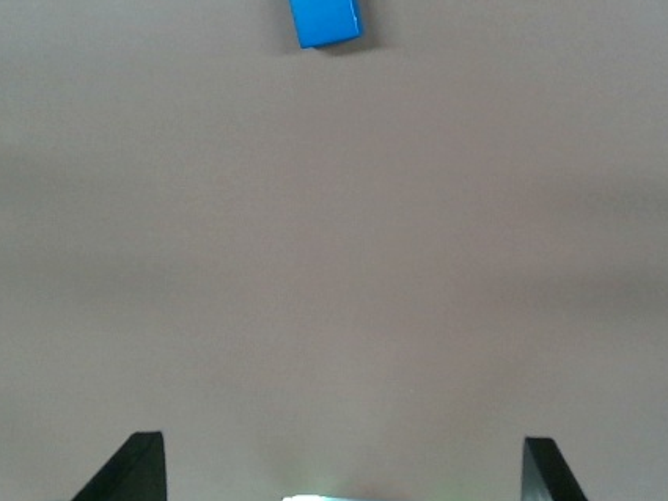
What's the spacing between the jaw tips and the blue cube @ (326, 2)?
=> 39.5 cm
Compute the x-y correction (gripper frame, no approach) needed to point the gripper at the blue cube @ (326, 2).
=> left: 3.7 cm; up: 20.0 cm
